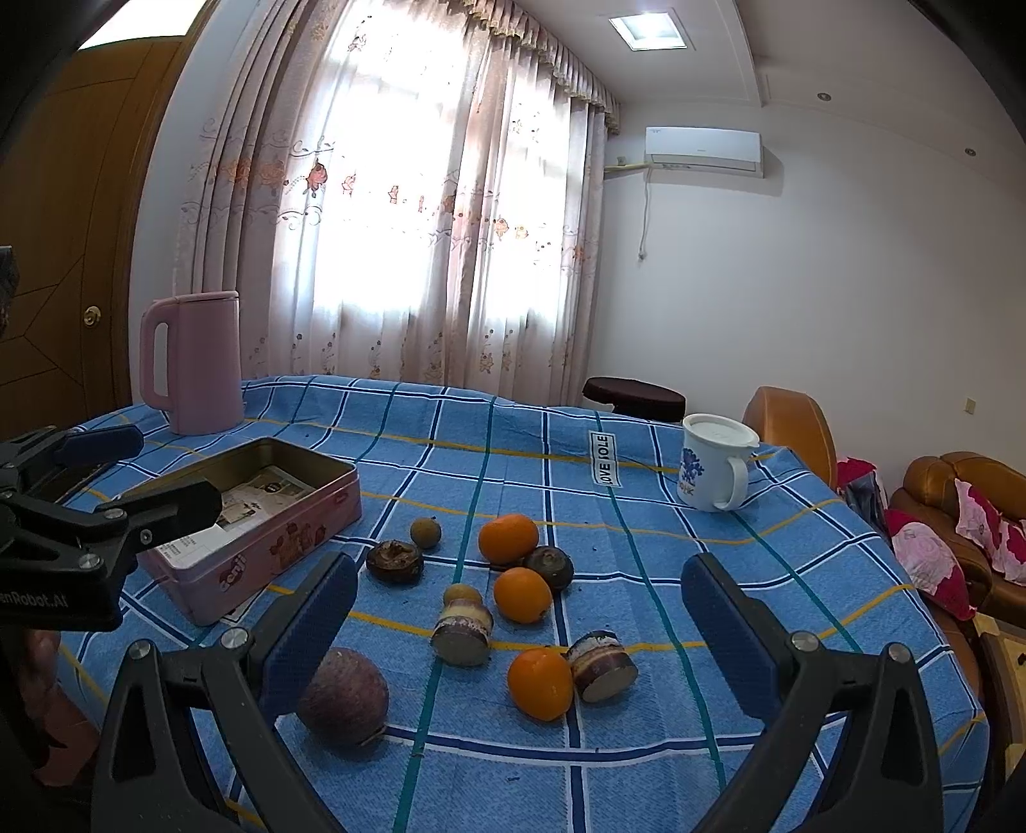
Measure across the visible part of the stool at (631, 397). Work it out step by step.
Physical span ≈ 58.6 cm
Endpoints: (583, 388), (685, 408)
Apparent span = √((685 - 583)² + (408 - 388)²) = 104 px
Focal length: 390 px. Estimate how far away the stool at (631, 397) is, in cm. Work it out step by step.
Depth = focal length × physical span / apparent span = 390 × 58.6 / 104 = 219.8 cm
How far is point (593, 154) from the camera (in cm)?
207.5
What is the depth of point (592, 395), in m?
2.177
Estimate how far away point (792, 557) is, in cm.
30.3
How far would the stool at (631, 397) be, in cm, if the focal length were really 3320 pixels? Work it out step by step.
Depth = focal length × physical span / apparent span = 3320 × 58.6 / 104 = 1870.7 cm
